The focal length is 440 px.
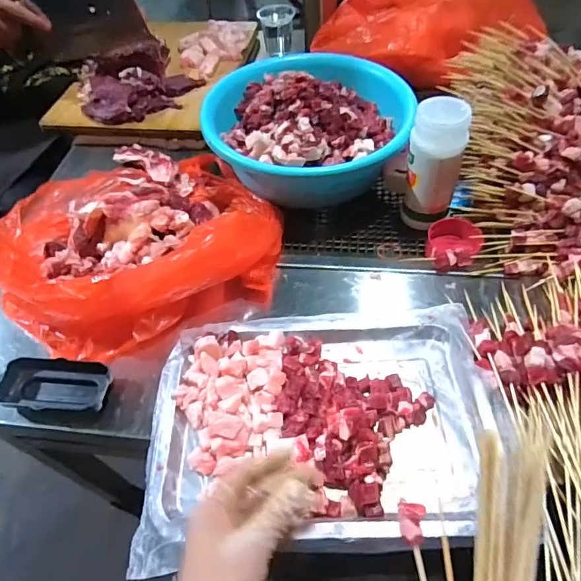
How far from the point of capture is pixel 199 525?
0.926ft

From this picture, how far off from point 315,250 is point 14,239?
362mm

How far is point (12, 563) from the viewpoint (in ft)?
2.798

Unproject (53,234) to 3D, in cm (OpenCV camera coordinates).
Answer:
(-31.9, -7.6, 58.8)

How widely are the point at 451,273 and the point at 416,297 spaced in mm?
61

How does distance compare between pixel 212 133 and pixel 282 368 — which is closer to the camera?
pixel 282 368

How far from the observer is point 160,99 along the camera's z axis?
73.6cm

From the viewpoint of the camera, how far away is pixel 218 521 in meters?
0.282

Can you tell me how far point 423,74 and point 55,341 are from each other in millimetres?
637

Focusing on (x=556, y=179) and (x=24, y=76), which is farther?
(x=24, y=76)

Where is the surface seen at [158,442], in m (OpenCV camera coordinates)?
(-0.122, 0.140, 0.403)

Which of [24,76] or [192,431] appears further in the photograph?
[24,76]

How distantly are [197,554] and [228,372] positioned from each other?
179 millimetres

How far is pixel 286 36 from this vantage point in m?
0.837

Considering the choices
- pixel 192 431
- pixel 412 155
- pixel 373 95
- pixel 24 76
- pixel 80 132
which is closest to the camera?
pixel 192 431

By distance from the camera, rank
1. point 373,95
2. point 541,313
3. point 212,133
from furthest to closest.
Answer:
point 373,95 → point 212,133 → point 541,313

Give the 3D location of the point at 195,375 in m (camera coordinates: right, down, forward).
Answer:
(-0.096, 0.085, 0.438)

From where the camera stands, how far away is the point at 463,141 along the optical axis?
49.4cm

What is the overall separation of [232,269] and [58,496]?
75.6 cm

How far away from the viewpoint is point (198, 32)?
34.33 inches

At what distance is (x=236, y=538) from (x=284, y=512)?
0.109ft

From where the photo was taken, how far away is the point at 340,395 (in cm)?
41.0

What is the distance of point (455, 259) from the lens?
1.675ft
